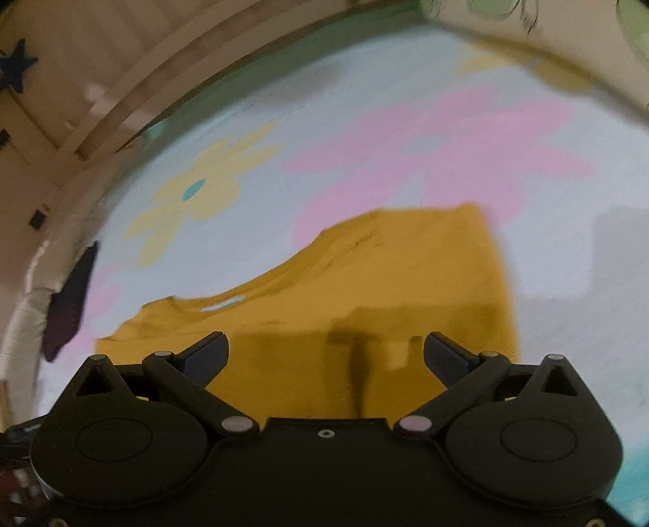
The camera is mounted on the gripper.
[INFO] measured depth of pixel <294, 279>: 9.2 in
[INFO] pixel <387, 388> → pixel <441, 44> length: 20.5 in
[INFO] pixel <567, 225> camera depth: 6.4 in
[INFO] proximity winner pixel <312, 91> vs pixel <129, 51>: pixel <312, 91>
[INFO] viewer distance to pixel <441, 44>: 14.9 in
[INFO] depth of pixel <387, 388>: 6.5 in
